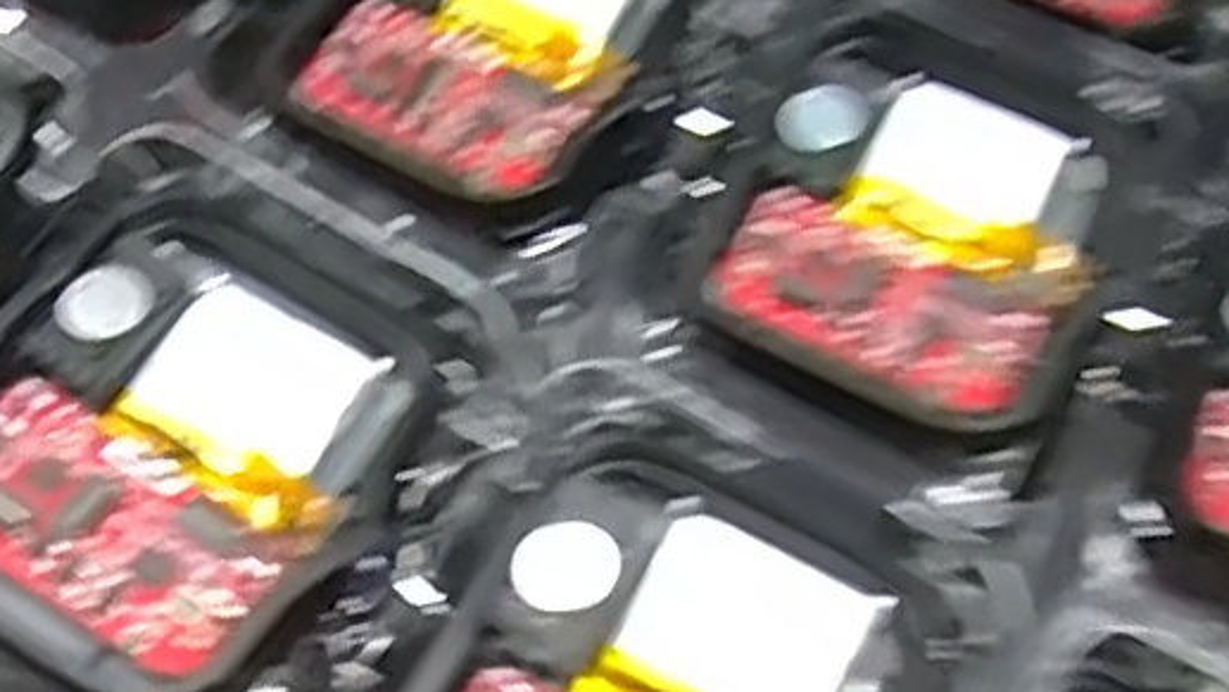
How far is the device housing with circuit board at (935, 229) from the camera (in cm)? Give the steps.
Edge pixels: (757, 153), (1094, 293)
Physical size ≈ 3.7 cm
Apparent size = √((1094 − 757)² + (293 − 153)²) = 365 px
Focal length ≈ 1360 px
Depth = focal length × physical size / apparent size = 1360 × 3.7 / 365 = 13.8 cm
